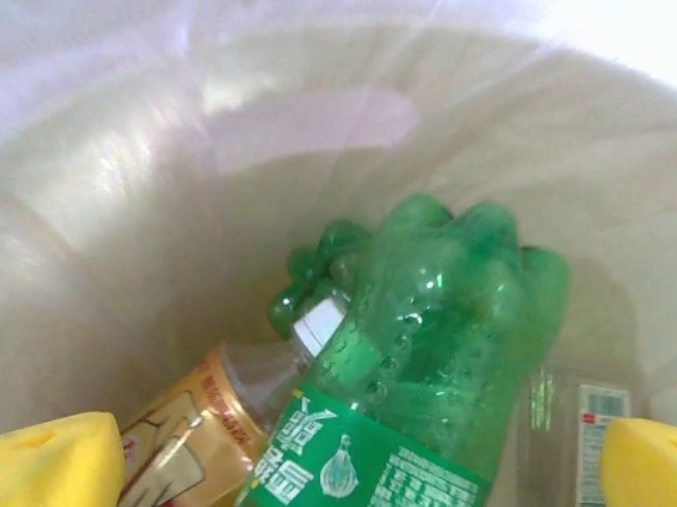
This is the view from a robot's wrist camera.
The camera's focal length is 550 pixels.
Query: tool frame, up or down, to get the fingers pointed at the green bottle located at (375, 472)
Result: Shift down.
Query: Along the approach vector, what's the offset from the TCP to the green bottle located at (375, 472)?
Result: Around 2.3 centimetres to go.
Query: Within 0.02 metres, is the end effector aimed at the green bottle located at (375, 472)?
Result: Nope
